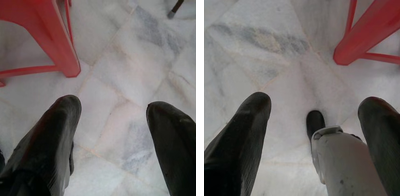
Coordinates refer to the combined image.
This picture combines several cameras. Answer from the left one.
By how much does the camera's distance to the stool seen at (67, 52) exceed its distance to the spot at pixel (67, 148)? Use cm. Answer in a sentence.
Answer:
Depth difference is 35.6 centimeters.
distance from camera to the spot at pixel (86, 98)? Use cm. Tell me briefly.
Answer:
64.6 centimeters, roughly.
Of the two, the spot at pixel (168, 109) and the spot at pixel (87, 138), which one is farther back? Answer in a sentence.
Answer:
The spot at pixel (87, 138) is further away.
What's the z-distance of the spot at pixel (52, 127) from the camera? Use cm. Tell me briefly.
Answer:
About 6.5 centimeters from the camera.
